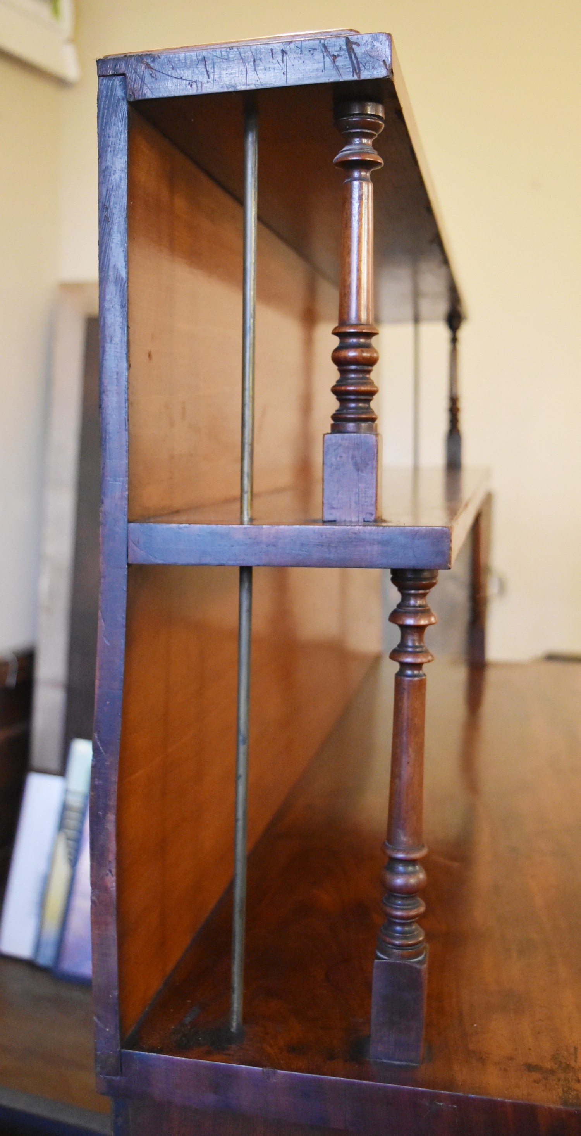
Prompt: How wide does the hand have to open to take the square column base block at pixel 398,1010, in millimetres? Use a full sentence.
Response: For the square column base block at pixel 398,1010, the width is 26 mm.

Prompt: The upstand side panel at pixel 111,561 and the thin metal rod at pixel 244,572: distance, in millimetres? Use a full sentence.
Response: distance from the upstand side panel at pixel 111,561 to the thin metal rod at pixel 244,572 is roughly 69 mm

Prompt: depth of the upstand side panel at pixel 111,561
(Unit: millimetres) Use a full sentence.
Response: The upstand side panel at pixel 111,561 is at a depth of 696 mm.

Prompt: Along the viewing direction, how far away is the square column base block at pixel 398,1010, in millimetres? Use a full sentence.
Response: The camera is separated from the square column base block at pixel 398,1010 by 694 mm.

